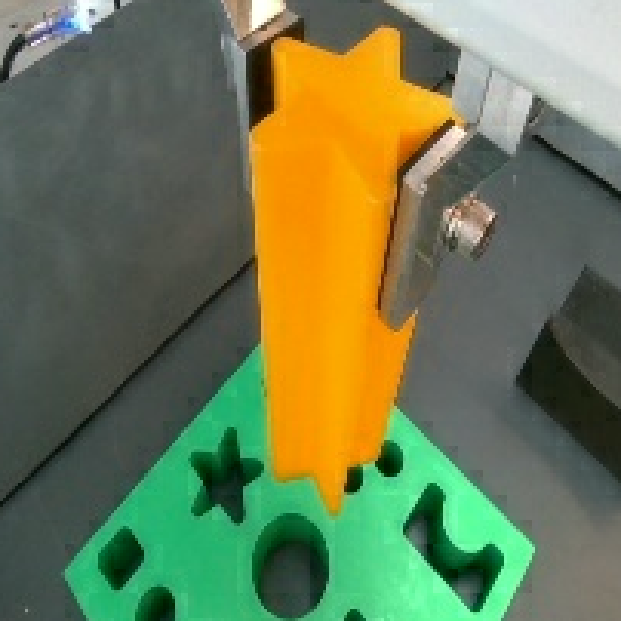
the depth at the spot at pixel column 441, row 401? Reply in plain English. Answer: 42.7cm or so.
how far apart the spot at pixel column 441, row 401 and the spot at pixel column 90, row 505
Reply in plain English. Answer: Estimated: 30.4cm.
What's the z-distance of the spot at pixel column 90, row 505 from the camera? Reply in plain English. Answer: Its depth is about 38.5cm.
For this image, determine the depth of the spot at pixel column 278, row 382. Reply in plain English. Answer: The camera is 17.2cm from the spot at pixel column 278, row 382.
